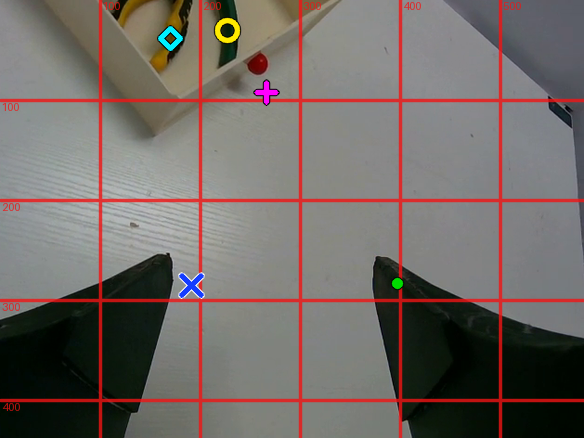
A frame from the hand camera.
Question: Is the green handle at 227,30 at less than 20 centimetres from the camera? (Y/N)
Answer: N

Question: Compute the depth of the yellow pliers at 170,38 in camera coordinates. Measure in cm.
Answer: 31.4 centimetres

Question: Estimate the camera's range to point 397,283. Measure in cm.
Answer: 11.5 centimetres

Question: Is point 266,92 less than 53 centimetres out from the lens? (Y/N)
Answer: Y

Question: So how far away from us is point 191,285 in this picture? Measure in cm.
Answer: 30.8 centimetres

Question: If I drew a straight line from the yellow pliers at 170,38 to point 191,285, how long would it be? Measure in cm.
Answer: 21.5 centimetres

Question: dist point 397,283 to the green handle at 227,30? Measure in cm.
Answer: 32.3 centimetres

